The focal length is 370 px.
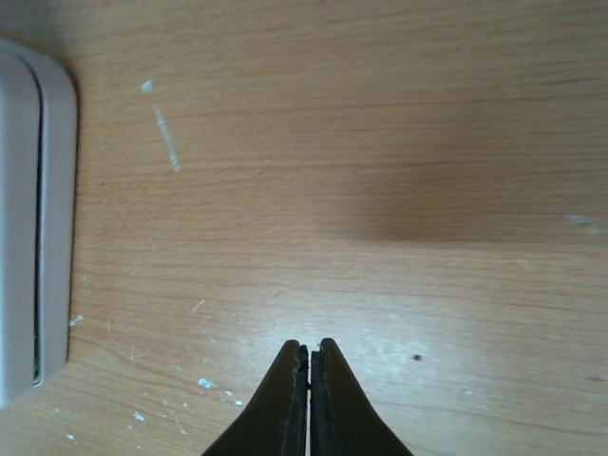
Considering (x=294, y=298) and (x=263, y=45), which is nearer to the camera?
(x=263, y=45)

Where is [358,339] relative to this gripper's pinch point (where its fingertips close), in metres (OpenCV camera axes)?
(0.018, 0.007, 0.035)

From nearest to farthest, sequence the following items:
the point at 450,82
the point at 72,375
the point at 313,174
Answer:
the point at 450,82
the point at 313,174
the point at 72,375

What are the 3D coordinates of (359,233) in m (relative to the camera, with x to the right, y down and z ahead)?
(0.018, 0.002, 0.119)

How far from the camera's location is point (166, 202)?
0.143 meters

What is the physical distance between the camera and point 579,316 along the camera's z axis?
0.338 ft

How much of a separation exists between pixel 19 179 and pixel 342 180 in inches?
4.70

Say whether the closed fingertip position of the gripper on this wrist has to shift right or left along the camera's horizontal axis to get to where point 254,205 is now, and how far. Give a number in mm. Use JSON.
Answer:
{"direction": "left", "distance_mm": 19}

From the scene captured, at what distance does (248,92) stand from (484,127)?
7.1 cm

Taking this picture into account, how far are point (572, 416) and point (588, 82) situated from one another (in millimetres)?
96

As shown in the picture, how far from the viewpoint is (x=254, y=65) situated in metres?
0.116

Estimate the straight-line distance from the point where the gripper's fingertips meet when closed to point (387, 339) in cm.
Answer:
4.1

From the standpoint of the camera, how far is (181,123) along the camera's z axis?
13.1cm

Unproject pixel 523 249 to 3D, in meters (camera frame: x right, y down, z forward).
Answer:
(0.062, 0.006, 0.103)

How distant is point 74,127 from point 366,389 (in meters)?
0.153

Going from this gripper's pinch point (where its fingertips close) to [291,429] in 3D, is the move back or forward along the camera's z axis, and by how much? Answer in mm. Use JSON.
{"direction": "back", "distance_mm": 37}

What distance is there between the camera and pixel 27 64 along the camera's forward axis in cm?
13.1

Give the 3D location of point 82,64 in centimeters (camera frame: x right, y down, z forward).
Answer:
(-8.4, -6.1, 13.9)

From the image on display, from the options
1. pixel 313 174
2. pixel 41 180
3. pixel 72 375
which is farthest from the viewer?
pixel 72 375

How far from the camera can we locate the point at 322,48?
0.352ft

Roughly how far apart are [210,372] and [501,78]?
0.152 m

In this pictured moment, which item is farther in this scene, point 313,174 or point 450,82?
point 313,174

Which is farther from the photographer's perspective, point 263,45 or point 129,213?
point 129,213

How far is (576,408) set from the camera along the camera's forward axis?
110 millimetres

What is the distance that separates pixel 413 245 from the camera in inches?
4.49

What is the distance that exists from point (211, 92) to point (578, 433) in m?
0.158

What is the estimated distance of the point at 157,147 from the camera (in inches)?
5.43
